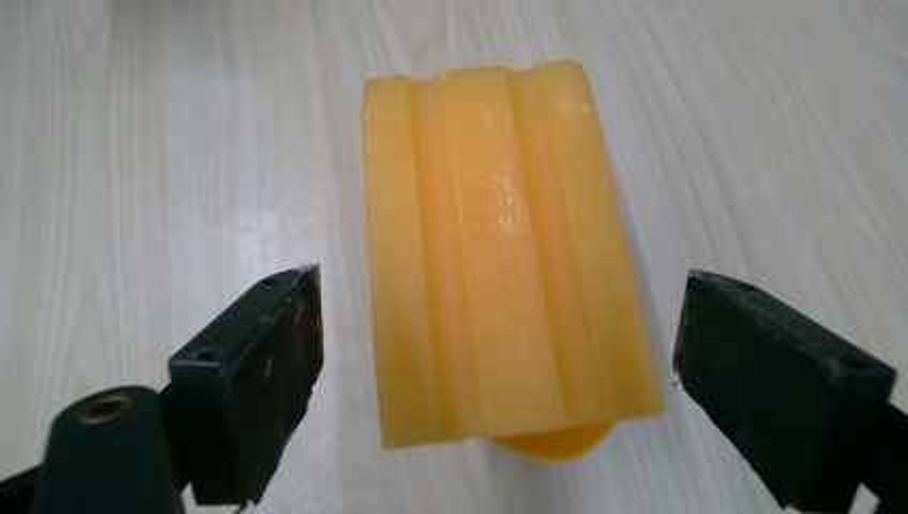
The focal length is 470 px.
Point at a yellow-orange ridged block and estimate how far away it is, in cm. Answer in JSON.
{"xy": [512, 341], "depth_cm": 11.9}
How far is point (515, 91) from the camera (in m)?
0.142
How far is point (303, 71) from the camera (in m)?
0.249
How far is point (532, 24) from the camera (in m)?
0.256
